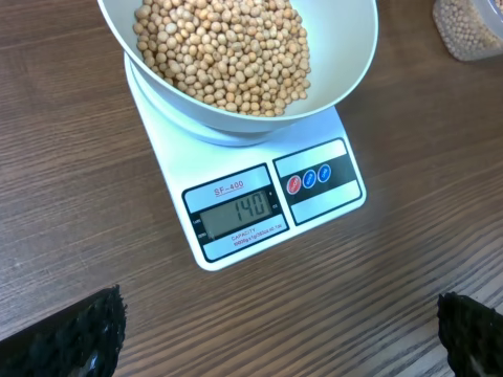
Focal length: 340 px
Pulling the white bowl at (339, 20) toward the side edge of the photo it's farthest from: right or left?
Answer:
Left.
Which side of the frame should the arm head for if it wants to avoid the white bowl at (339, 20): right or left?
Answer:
Left.
